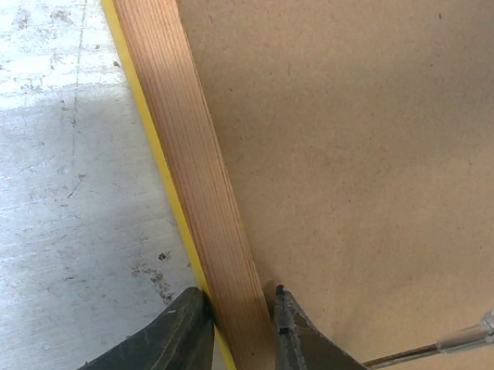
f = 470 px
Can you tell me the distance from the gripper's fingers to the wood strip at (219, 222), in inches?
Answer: 1.1 inches
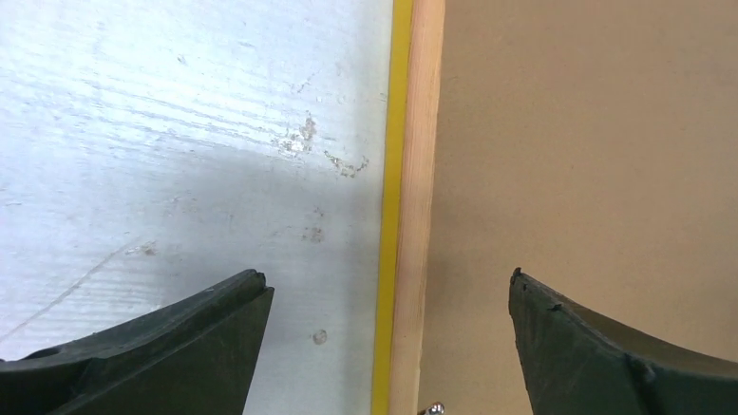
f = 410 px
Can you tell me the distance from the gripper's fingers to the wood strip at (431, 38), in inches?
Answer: 3.9 inches
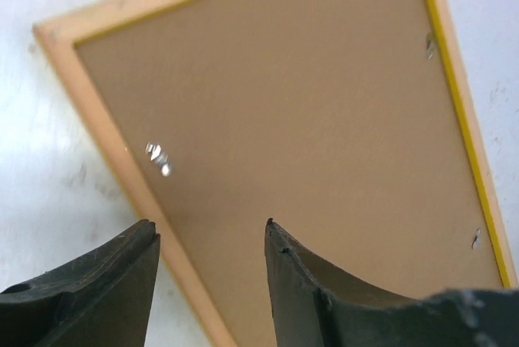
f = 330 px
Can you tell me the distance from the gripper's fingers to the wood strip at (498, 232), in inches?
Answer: 16.4 inches
